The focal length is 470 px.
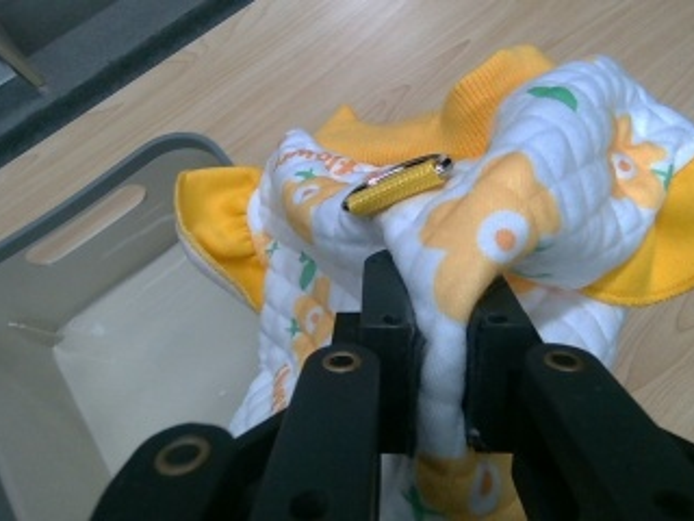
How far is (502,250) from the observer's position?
8.3 cm

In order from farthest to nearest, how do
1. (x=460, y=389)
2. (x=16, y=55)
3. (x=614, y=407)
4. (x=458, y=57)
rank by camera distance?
(x=16, y=55), (x=458, y=57), (x=460, y=389), (x=614, y=407)

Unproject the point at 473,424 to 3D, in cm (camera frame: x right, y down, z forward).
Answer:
(2.2, 2.9, 8.1)

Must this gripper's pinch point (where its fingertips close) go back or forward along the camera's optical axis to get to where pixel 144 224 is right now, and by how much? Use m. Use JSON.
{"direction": "forward", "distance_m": 0.229}

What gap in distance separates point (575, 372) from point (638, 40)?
43.3 centimetres

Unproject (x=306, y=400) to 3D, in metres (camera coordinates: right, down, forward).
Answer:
(-0.005, 0.019, 0.064)

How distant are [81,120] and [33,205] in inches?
3.46

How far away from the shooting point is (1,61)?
3.981 ft

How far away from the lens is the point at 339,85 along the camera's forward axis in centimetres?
41.1

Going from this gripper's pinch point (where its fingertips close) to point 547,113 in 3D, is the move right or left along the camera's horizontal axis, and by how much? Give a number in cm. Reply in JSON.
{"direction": "right", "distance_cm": 2.5}

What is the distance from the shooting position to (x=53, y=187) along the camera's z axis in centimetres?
41.6

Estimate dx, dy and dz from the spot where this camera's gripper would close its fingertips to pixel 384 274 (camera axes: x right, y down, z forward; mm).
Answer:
(-9, -5, -18)

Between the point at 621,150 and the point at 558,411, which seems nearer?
the point at 558,411

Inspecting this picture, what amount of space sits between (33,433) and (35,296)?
0.297ft

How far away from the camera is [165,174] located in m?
0.321

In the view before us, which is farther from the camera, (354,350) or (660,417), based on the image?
(660,417)

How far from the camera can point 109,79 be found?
1.318 m

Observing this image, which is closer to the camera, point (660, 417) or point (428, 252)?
point (428, 252)

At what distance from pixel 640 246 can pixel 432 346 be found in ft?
0.227

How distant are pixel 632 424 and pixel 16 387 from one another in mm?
342

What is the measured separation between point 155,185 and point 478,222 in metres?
0.287

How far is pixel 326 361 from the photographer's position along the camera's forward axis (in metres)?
0.072

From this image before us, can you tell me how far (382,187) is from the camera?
4.02 inches

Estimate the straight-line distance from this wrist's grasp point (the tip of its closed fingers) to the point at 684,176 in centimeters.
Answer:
7.6

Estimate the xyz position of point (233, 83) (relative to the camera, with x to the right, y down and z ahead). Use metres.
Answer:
(-0.102, -0.159, 0.430)

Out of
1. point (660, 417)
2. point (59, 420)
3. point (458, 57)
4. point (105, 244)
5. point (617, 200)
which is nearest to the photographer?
point (617, 200)

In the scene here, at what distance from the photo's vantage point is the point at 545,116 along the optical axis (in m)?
0.095
